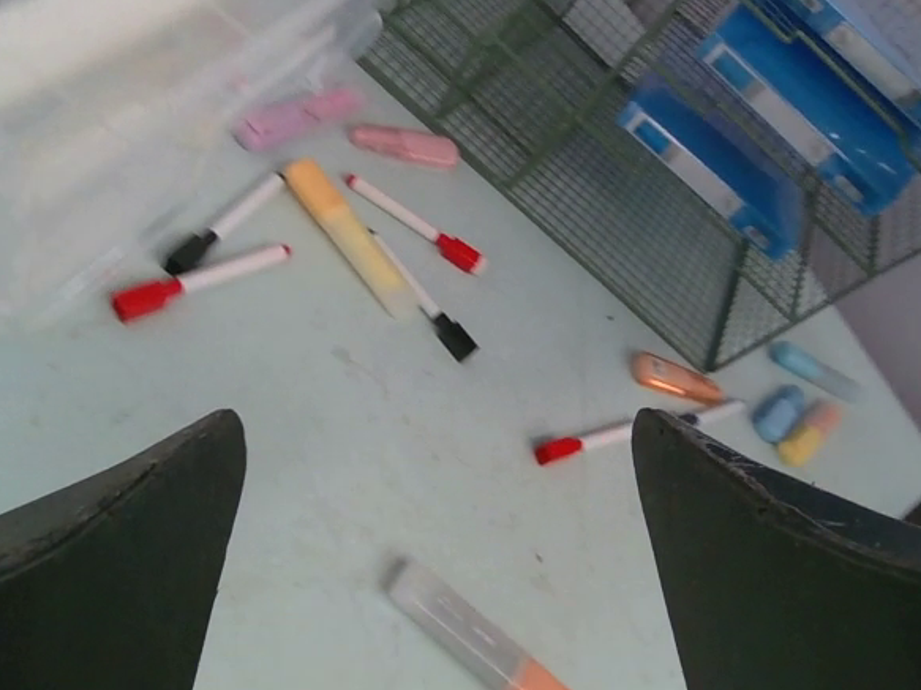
### To tap the yellow highlighter at pixel (313, 190) on the edge farthest from the gripper, which edge should the gripper aim for, right or left as seen by the camera? Return JSON.
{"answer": "left"}

### If the orange highlighter at pixel (481, 648) and the yellow highlighter at pixel (313, 190) were accidentally swapped, on which side of the yellow highlighter at pixel (313, 190) would the orange highlighter at pixel (481, 648) then be, left or right? Return JSON.
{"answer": "left"}

### Trimming the image from the bottom edge upward, which of the yellow highlighter at pixel (313, 190) or the orange highlighter at pixel (481, 648) stays visible longer? Return JSON.
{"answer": "the yellow highlighter"}

